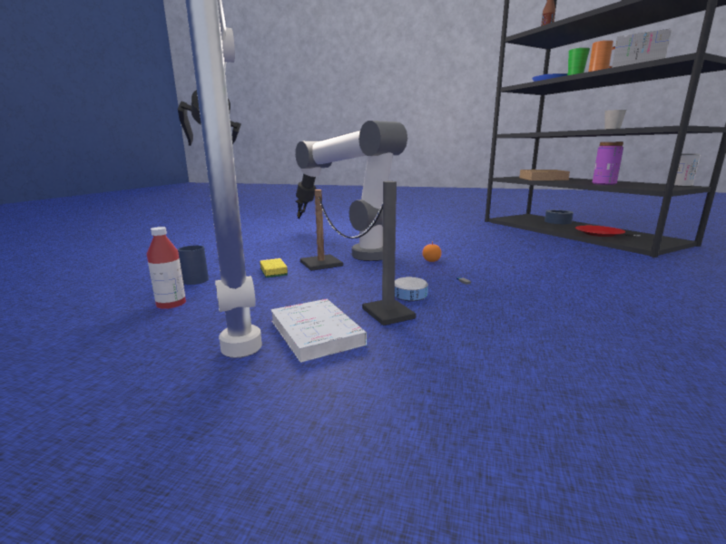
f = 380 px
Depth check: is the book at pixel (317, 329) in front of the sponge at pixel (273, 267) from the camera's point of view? yes
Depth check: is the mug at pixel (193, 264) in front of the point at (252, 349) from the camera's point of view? no
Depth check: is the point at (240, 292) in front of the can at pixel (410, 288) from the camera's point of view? yes
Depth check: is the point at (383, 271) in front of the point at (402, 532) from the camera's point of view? no
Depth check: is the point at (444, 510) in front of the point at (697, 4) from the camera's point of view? yes
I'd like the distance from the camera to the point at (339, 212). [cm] 220.0 centimeters
